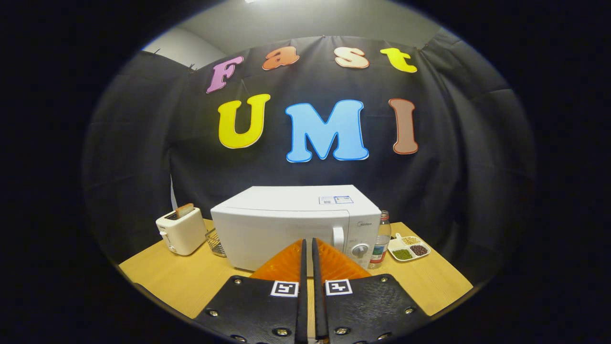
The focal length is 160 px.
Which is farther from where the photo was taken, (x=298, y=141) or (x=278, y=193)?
(x=298, y=141)

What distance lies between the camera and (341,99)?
0.610 m

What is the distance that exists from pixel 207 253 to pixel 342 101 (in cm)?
91.9

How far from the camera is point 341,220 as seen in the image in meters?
0.296

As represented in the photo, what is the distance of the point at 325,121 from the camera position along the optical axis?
0.634m

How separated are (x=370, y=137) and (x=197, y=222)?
0.834m

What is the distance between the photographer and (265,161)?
69.9cm

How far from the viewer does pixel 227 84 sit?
0.681m

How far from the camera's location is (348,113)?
612 millimetres

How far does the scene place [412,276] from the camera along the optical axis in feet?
0.956

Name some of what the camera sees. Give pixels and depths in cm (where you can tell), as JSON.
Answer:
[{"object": "white microwave", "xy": [291, 224], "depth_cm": 30.3}, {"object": "clear bottle", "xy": [382, 239]}, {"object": "white toaster", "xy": [182, 231], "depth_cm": 38.4}, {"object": "round knob", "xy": [360, 250], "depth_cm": 30.8}, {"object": "wooden table", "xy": [181, 282]}, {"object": "white divided tray", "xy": [409, 248], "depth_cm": 41.8}]

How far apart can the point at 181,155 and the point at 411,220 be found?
1.388m

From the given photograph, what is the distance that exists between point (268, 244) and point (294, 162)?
44.5 centimetres

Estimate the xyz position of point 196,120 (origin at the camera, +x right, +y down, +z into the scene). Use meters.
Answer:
(-0.686, -0.402, 0.705)

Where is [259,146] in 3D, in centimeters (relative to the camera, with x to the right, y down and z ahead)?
(-23.3, -16.8, 69.3)

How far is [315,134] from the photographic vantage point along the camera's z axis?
64.7cm

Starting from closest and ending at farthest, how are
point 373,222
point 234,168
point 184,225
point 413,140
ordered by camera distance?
point 373,222, point 184,225, point 413,140, point 234,168

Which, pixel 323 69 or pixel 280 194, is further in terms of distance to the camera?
pixel 323 69
